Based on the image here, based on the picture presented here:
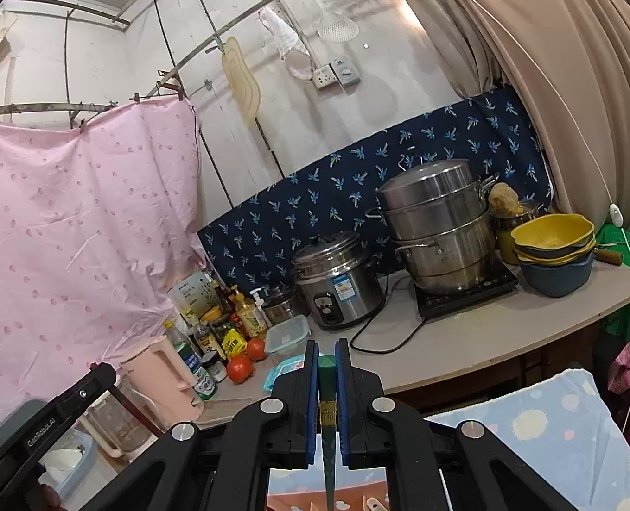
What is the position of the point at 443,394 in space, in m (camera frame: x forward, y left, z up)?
(0.569, -0.301, -0.324)

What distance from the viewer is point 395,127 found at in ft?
3.018

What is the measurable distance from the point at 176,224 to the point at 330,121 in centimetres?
75.5

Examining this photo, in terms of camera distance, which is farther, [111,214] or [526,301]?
[111,214]

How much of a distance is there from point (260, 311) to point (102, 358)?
2.082 feet

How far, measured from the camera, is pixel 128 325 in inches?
30.98

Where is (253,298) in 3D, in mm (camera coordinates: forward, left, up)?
(1169, 257, -176)

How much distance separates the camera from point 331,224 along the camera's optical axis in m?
1.086

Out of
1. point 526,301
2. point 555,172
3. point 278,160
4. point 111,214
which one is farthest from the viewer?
point 278,160

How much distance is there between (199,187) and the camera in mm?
1285

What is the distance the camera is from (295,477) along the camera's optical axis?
405 millimetres

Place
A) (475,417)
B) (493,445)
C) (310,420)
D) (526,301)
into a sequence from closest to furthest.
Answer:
(493,445), (310,420), (475,417), (526,301)

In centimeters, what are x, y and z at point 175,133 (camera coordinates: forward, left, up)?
(110.5, 62.9, 55.7)

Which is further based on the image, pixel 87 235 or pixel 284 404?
pixel 87 235

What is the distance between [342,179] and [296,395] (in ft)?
3.282

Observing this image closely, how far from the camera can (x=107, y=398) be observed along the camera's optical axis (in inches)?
18.74

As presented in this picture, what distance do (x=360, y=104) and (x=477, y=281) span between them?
0.810 m

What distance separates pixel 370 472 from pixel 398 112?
1.155 metres

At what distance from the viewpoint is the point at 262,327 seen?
1.077m

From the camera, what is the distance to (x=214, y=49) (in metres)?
1.070

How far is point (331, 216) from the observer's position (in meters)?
1.078

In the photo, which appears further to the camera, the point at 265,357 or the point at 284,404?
the point at 265,357

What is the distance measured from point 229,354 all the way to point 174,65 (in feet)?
4.749
